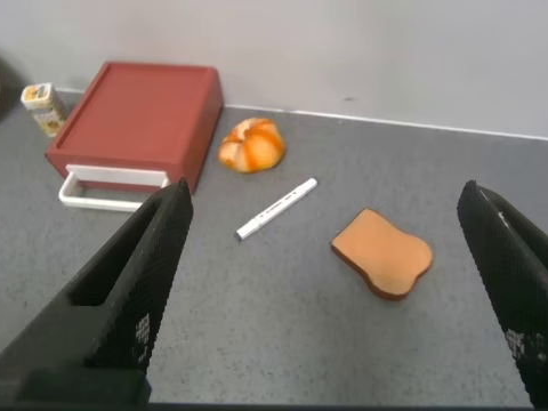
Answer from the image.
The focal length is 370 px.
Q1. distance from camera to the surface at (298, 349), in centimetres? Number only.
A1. 43.1

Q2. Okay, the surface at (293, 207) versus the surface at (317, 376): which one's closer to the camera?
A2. surface at (317, 376)

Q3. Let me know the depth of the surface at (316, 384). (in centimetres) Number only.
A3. 40.8

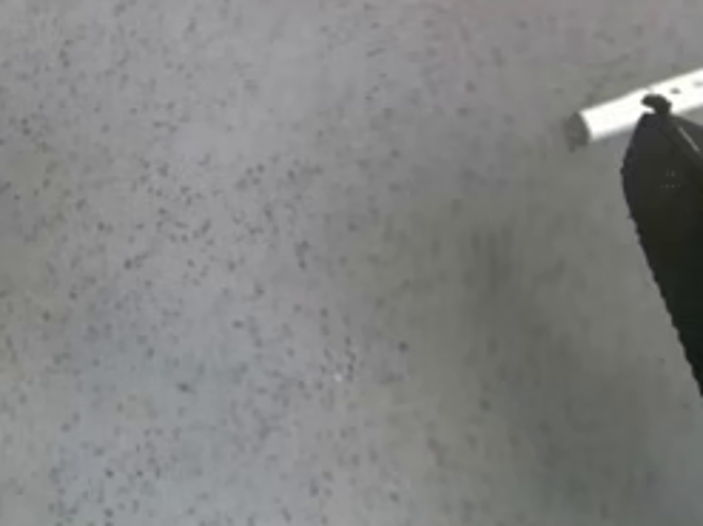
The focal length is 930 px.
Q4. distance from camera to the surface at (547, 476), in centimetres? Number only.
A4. 38.7

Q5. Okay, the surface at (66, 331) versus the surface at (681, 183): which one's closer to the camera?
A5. surface at (681, 183)

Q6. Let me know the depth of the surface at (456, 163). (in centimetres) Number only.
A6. 41.8

